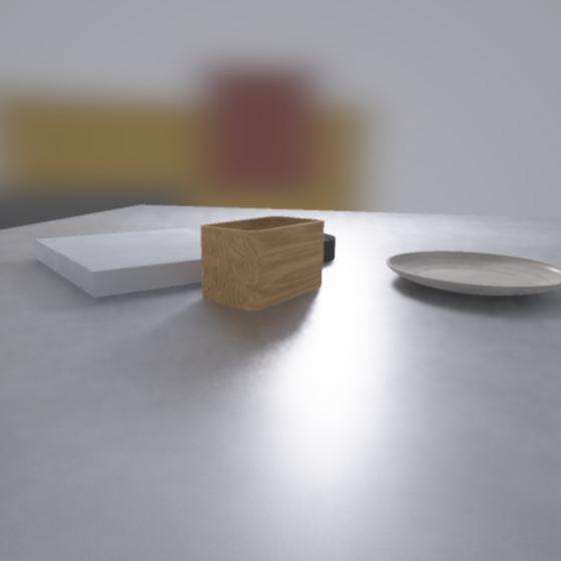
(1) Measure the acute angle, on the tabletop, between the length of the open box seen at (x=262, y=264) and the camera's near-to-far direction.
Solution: 35 degrees
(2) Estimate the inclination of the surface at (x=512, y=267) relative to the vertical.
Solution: 68 degrees
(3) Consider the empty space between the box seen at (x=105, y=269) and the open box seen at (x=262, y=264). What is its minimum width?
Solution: 0.7 inches
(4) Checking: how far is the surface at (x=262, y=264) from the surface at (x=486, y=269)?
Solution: 10.5 inches
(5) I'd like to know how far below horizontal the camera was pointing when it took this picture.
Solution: 13 degrees
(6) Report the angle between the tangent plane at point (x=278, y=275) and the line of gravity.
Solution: 0 degrees
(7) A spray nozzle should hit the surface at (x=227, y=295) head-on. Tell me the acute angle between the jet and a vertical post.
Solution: 90 degrees
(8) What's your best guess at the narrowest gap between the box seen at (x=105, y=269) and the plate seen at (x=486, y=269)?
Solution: 4.1 inches
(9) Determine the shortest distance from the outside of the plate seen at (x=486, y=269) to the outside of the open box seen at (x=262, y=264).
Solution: 2.5 inches
